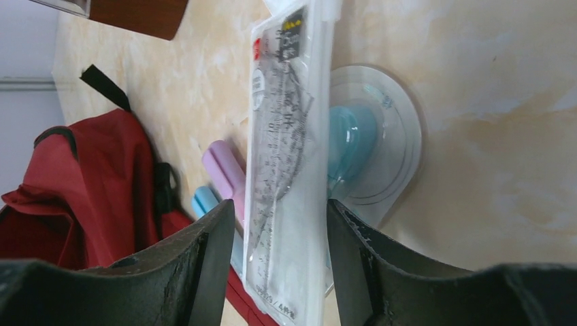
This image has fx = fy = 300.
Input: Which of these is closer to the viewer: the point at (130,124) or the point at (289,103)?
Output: Pretty sure it's the point at (289,103).
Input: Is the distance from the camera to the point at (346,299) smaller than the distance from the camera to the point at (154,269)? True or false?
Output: false
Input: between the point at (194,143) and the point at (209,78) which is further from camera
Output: Looks like the point at (194,143).
